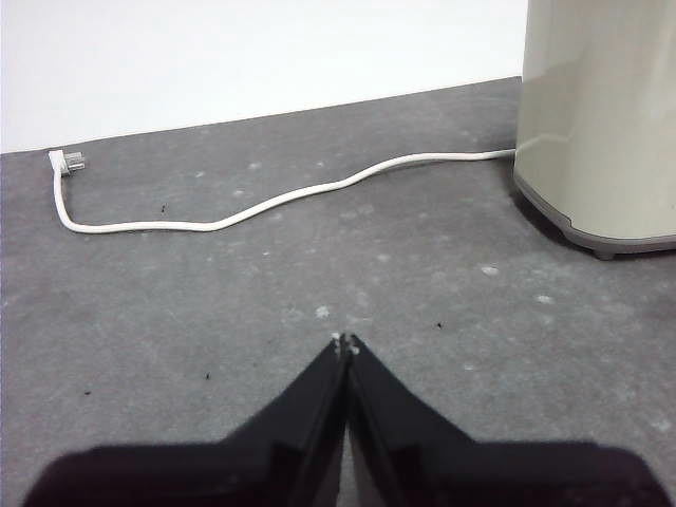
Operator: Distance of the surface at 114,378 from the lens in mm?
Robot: ~296 mm
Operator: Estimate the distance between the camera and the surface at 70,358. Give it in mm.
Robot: ~315 mm
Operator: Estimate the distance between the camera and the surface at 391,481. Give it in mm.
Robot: ~72 mm
